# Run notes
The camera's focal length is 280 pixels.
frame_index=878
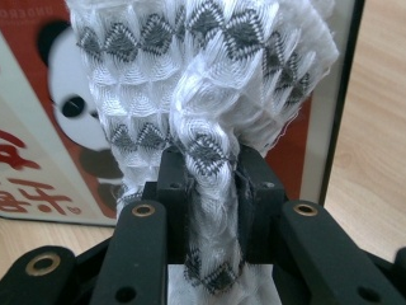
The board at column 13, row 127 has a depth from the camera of 0.157 m.
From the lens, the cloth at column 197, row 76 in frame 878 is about 0.073 m away.
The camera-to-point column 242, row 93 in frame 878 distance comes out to 0.073 m.
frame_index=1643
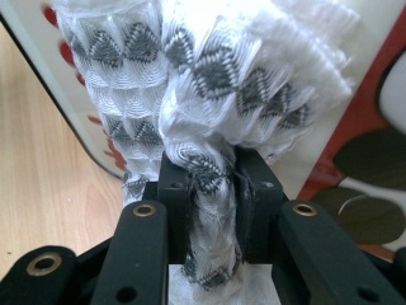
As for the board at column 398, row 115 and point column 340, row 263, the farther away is the board at column 398, row 115.
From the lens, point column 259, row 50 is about 0.064 m away.
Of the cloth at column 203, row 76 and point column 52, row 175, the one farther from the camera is point column 52, row 175.
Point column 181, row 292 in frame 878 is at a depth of 0.085 m.
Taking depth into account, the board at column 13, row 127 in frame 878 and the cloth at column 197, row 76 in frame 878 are 0.139 m apart.
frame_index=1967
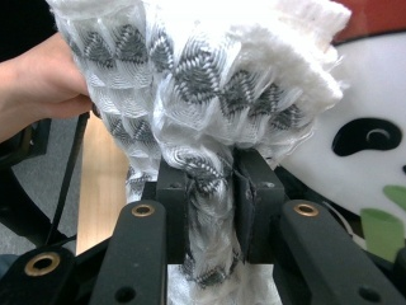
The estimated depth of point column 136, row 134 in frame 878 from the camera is 0.090 m.
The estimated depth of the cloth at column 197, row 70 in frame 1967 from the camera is 0.067 m.
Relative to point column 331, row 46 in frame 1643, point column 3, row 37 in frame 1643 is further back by 0.286 m.
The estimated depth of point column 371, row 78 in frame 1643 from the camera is 0.065 m.
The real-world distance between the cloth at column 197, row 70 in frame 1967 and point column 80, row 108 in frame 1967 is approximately 0.205 m.
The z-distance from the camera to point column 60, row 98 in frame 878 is 0.133 m.
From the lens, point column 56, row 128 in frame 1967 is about 1.346 m away.
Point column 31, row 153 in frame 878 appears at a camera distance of 0.172 m.
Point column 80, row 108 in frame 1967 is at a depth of 0.240 m.
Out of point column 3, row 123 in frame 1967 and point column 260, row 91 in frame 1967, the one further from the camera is point column 3, row 123 in frame 1967.
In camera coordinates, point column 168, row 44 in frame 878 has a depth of 0.076 m.
